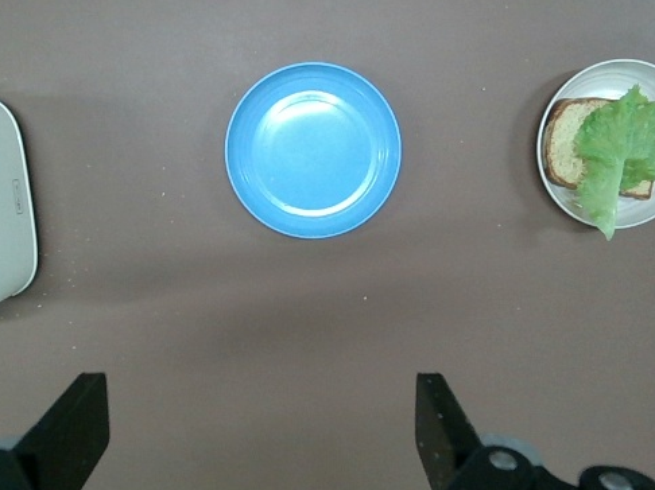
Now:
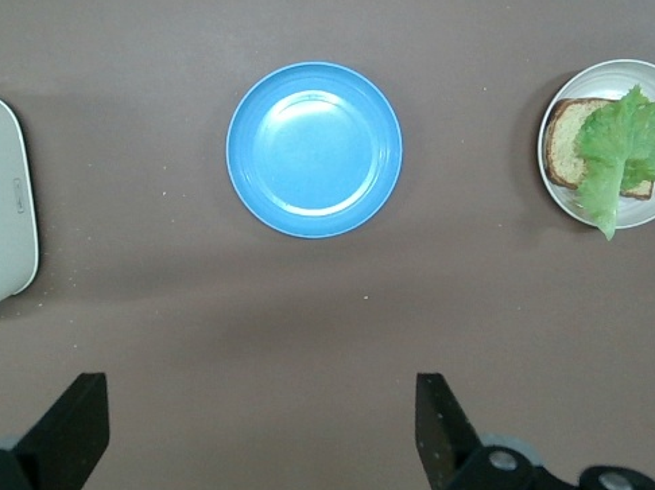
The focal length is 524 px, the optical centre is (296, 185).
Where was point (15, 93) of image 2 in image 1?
[14, 94]
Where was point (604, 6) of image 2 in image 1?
[603, 5]
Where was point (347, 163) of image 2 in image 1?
[346, 163]
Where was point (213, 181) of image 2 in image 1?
[212, 181]
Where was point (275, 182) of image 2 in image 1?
[274, 182]
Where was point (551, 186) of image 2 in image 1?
[551, 186]
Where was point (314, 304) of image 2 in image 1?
[313, 305]
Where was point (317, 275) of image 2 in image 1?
[316, 275]
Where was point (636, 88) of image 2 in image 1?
[635, 87]
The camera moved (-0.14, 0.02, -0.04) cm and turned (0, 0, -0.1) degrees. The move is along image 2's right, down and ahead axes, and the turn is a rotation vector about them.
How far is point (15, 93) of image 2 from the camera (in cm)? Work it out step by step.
In image 1: (14, 94)
Lens distortion: small
With the camera's turn undone = (14, 94) rotated by (0, 0, 0.1) degrees = (14, 94)
Shift in x = 14 - 15 = -1 px, too small to triangulate
Depth: about 58.9 cm
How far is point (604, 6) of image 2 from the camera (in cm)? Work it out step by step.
In image 1: (603, 5)
Lens distortion: small
With the camera's turn undone = (603, 5) rotated by (0, 0, 0.1) degrees = (603, 6)
Shift in x = 603 - 604 = -1 px, too small to triangulate
Depth: about 61.2 cm
